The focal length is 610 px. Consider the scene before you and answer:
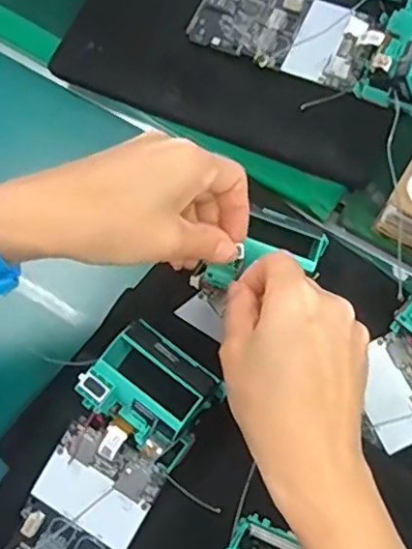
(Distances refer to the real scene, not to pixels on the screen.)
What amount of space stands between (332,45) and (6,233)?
0.934 ft

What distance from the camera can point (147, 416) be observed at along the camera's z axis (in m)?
0.348

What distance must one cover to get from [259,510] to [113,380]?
0.371 feet

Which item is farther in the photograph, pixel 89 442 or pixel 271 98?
pixel 271 98

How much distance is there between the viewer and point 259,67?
0.449 m

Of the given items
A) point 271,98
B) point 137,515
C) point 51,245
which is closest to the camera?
point 51,245

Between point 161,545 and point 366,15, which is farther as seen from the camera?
point 366,15

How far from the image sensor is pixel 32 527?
14.49 inches

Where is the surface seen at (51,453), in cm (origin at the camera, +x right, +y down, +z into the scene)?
(-9.2, 10.8, 37.6)

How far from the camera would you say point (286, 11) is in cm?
45.9

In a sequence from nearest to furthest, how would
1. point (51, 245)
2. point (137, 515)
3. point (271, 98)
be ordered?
point (51, 245) → point (137, 515) → point (271, 98)

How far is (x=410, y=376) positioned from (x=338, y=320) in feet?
0.387

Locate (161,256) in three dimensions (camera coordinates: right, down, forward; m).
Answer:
(-0.022, -0.009, 0.318)

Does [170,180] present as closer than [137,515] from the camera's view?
Yes

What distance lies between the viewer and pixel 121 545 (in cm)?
35.8

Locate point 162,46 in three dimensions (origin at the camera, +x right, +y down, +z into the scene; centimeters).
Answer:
(-3.1, -16.8, 46.2)

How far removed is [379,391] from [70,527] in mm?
206

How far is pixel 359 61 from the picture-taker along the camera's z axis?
435 millimetres

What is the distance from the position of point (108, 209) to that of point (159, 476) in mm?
163

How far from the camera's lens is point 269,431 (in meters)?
0.280

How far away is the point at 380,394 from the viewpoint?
381 mm

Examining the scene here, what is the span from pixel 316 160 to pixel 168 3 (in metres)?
0.170

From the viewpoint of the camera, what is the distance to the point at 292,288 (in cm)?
29.6
